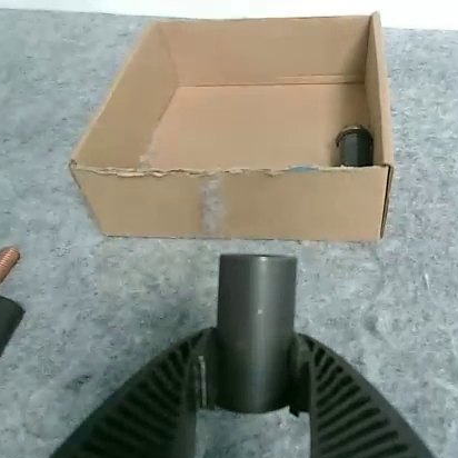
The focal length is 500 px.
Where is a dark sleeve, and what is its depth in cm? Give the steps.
Position in the image: (257, 305)
Endpoints: (251, 413), (258, 253)
Apparent size = √((258 - 251)² + (413 - 253)²) = 160 px
True size ≈ 3.4 cm
Distance from the camera = focal length × true size / apparent size = 500 × 3.4 / 160 = 10.6 cm
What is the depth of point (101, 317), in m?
0.24
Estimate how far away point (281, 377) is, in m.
0.11
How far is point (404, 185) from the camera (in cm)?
28.6
